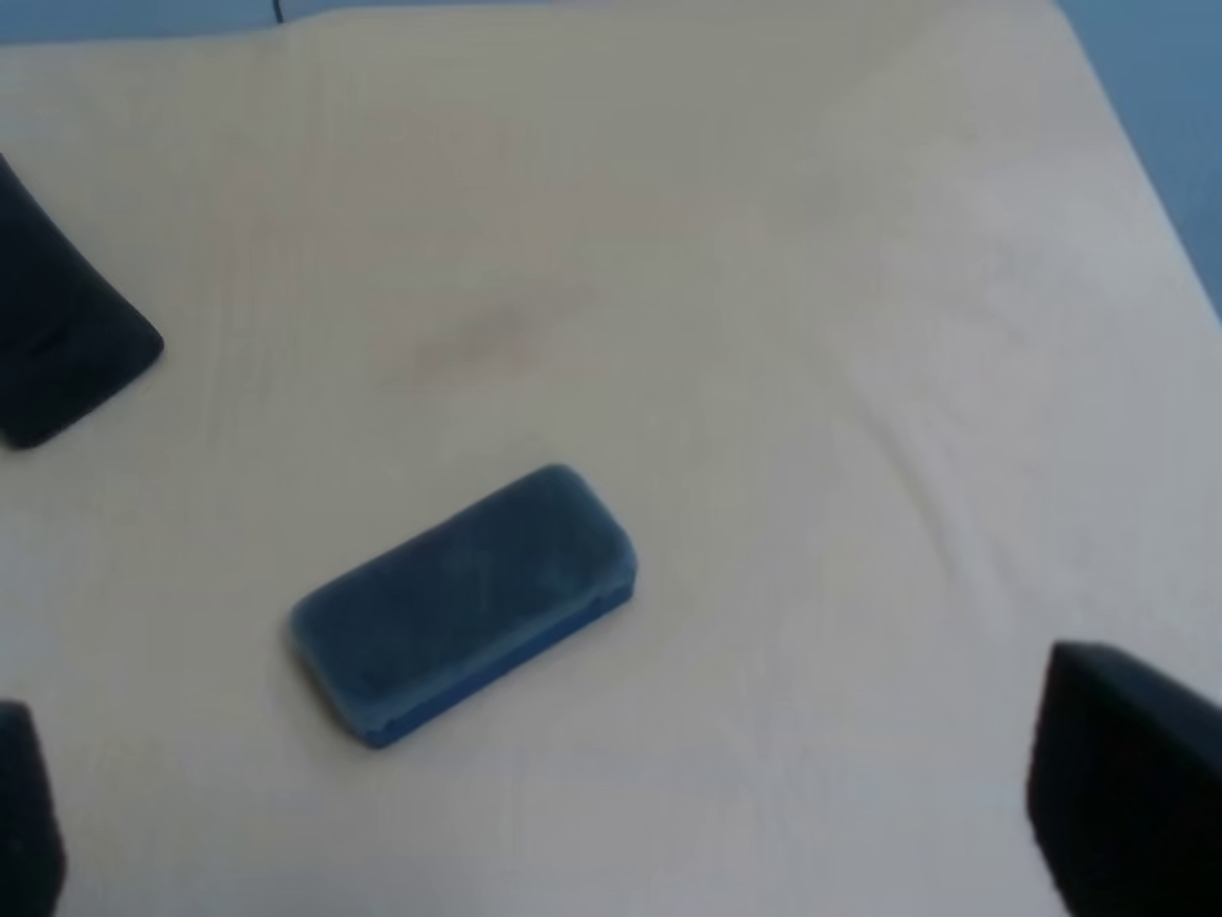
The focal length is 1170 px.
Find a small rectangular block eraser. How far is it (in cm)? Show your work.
Position in the image: (464, 597)
Opposite edges: (319, 688), (610, 512)
Span in pixels = √((610 - 319)² + (688 - 512)²) = 340 px
Physical span ≈ 11.2 cm
Distance = focal length · physical span / span in pixels = 1170 · 11.2 / 340 = 38.5 cm
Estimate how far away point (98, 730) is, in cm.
37.8
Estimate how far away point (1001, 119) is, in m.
0.56
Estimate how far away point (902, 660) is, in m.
0.40
